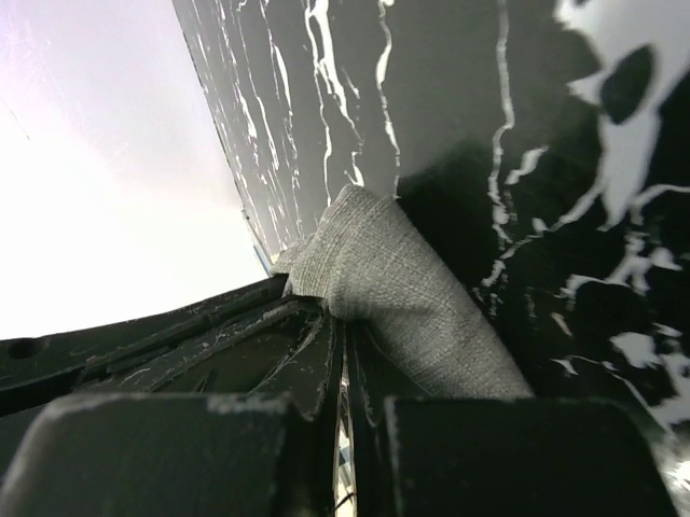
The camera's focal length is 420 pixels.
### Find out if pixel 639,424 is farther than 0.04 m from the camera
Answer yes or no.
Yes

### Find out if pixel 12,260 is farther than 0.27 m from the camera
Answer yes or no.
Yes

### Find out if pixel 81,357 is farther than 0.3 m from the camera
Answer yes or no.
No

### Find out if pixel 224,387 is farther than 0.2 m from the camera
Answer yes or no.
No

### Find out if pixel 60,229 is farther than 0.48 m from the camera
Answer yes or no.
Yes

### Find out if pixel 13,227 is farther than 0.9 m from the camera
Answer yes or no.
No

